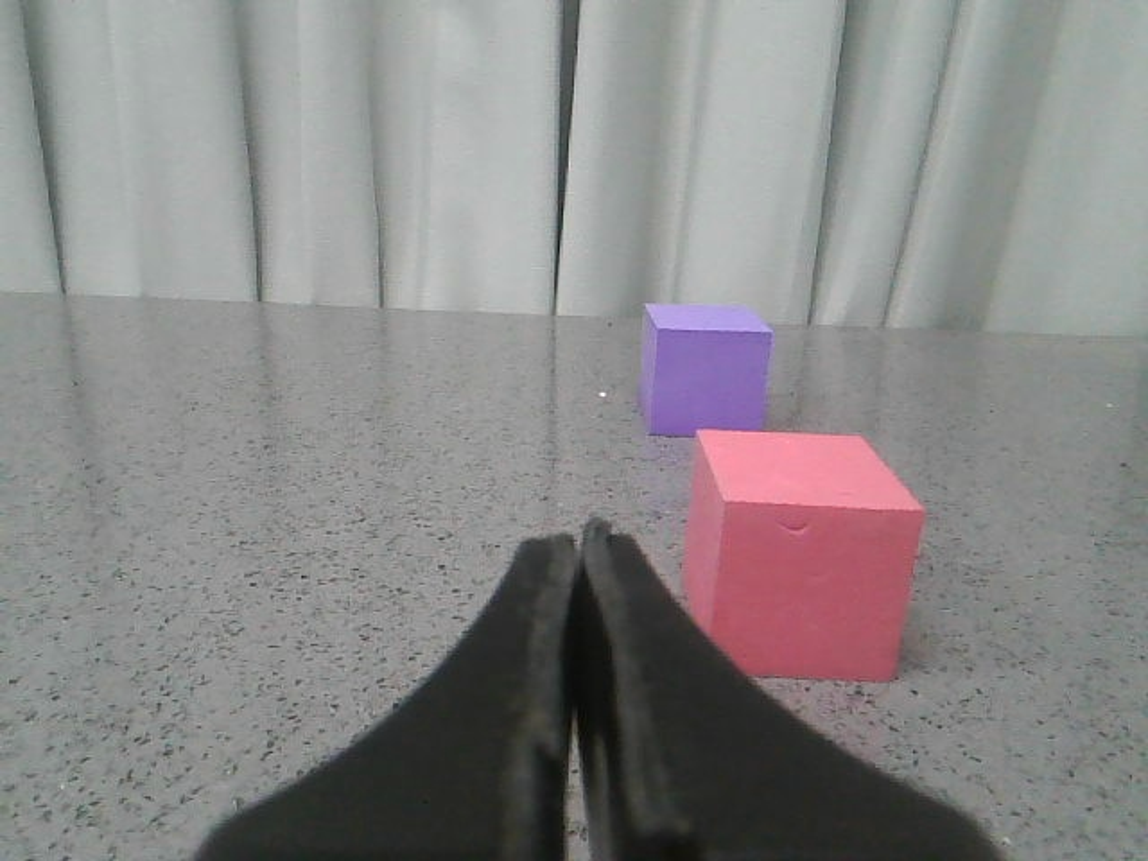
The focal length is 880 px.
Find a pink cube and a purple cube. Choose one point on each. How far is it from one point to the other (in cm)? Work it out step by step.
Pink cube: pixel (802, 551), depth ~ 26.4 cm
Purple cube: pixel (704, 368), depth ~ 46.3 cm
Difference across the image ~ 6.0 cm
Depth difference = 46.3 - 26.4 = 19.9 cm
Straight-line distance = sqrt(difference across the image**2 + depth difference**2) = sqrt(6.0**2 + 19.9**2) = 20.8 cm
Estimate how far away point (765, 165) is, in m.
0.68
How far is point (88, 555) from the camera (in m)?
0.33
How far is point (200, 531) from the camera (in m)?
0.35
